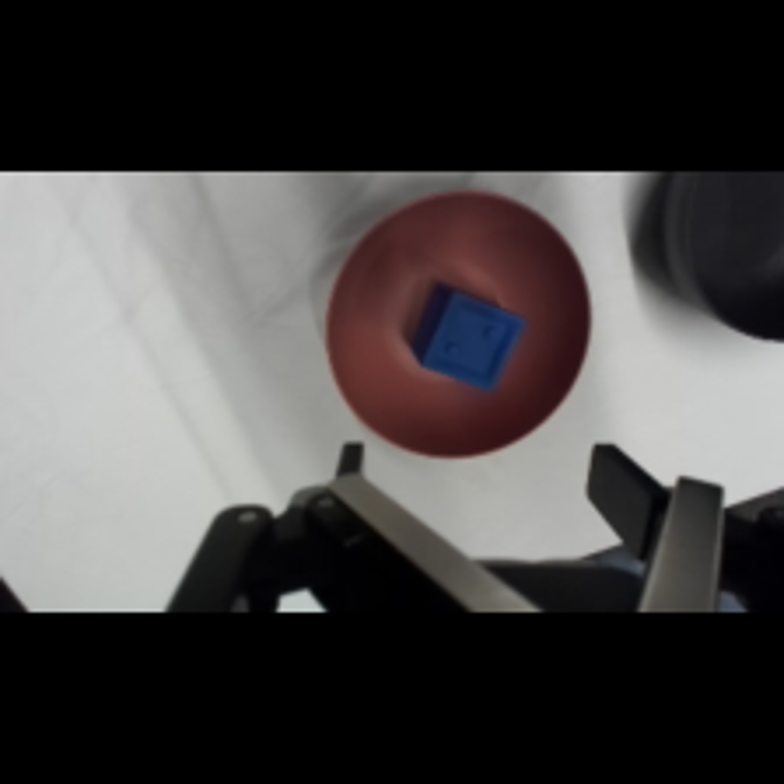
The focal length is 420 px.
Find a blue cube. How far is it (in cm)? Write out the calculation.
Pixel: (470, 337)
Edge pixels: (448, 371), (483, 302)
Apparent span = √((483 − 448)² + (371 − 302)²) = 77 px
Real span ≈ 5.2 cm
Depth = focal length × real span ÷ apparent span = 420 × 5.2 ÷ 77 = 28.4 cm
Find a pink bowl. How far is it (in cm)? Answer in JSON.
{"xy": [376, 358], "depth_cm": 32.9}
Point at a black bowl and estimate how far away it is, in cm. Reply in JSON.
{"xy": [722, 246], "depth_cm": 32.4}
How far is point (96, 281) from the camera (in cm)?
30.8
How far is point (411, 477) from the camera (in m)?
0.370
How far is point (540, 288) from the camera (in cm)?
30.5
